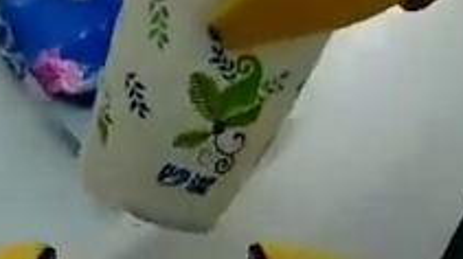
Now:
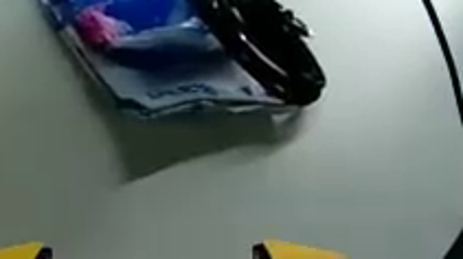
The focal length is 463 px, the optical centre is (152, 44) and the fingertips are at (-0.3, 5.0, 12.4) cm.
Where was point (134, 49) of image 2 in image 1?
[93, 90]
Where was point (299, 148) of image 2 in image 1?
[293, 142]
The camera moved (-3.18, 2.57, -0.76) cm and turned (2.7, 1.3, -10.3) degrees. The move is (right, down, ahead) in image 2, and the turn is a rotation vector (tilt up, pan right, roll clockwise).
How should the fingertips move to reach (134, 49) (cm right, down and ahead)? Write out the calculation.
Match in image 1: (93, 90)
Lens distortion: small
Without the rotation = (93, 90) rotated by (-2.7, -1.3, 10.3) degrees = (73, 100)
Shift in x = 73 − 134 = -61 px
Pixels from centre = 73 − 152 = -79 px
Depth = (focal length × move right − pixels from centre × move ahead) / shift = (463 × (-3.18) − (-79) × (-0.76)) / (-61) = (-1472.34 − 60.04) / (-61) = -1532.38 / (-61) = 25.1 cm
Right of the camera = (x − centre x) × depth / focal length = (134 − 152) × 25.1 / 463 = -1.0 cm
Down from the camera = (y − centre y) × depth / focal length = (49 − 44) × 25.1 / 463 = 0.3 cm
Offset = (right, down, depth) − fingertips = (-1.0, 0.3, 25.1) − (-0.3, 5.0, 12.4) = (-0.7, -4.7, 12.7) cm
Between the fingers? no
